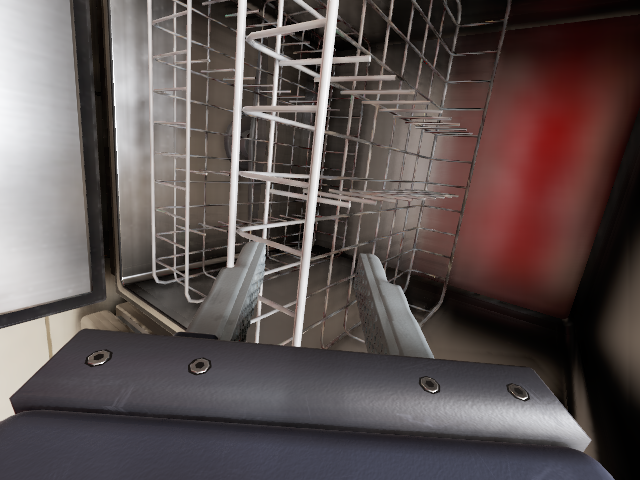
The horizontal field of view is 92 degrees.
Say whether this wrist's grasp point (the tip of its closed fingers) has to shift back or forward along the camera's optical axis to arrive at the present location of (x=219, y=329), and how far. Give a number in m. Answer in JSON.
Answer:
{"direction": "back", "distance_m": 0.069}

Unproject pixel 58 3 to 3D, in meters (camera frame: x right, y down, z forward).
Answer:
(-0.332, -0.301, 0.394)

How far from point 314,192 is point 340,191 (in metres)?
0.15

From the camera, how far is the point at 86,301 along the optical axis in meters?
0.51

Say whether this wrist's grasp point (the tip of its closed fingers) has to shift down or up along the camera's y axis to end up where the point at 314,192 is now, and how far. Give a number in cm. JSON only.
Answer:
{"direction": "up", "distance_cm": 4.2}

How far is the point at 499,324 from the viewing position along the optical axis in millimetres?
571

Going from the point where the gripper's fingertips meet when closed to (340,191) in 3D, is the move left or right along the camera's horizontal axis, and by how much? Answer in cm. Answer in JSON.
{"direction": "right", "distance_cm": 2.7}

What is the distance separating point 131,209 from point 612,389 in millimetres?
698

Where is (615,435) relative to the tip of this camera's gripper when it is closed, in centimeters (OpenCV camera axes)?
(27.1, 16.3, 11.6)

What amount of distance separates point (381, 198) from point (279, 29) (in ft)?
0.57

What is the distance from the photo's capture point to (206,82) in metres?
0.60

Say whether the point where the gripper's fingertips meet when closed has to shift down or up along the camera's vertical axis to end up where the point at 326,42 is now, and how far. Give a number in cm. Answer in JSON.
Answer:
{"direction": "up", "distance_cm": 12.1}

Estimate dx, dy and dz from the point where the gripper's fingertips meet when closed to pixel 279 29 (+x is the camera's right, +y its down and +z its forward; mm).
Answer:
(-20, -141, 26)

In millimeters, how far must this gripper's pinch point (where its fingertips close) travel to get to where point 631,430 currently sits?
309

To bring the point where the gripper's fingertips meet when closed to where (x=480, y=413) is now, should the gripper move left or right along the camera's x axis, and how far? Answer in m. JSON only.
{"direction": "right", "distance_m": 0.038}

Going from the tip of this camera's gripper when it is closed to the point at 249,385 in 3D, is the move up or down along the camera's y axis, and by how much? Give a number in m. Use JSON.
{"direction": "down", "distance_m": 0.017}

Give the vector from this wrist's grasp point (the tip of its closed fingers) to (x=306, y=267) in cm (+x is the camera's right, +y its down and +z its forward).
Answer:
(-0.4, 0.5, 3.8)

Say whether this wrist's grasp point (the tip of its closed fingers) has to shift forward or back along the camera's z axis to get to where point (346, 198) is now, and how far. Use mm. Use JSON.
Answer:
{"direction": "forward", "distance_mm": 117}

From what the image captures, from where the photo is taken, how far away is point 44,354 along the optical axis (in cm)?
59.6

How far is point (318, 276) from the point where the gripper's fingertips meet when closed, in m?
0.55
